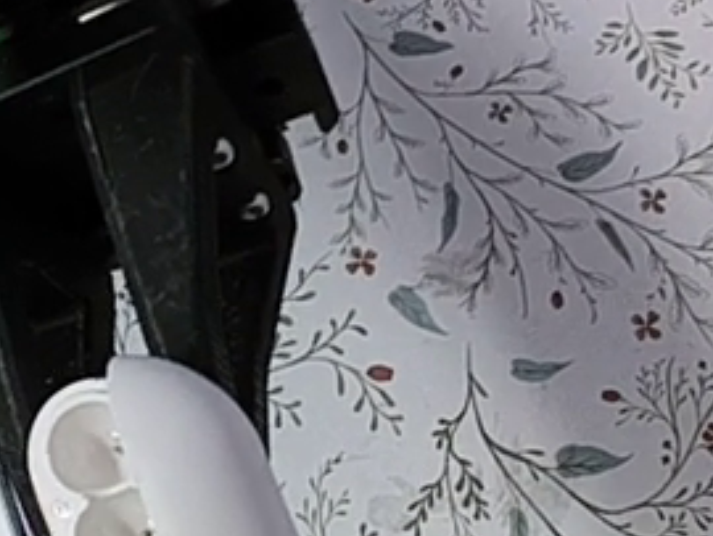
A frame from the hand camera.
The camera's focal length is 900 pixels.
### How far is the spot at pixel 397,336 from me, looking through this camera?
approximately 397 mm

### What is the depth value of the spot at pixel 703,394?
approximately 369 mm

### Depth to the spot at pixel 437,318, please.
approximately 398 mm

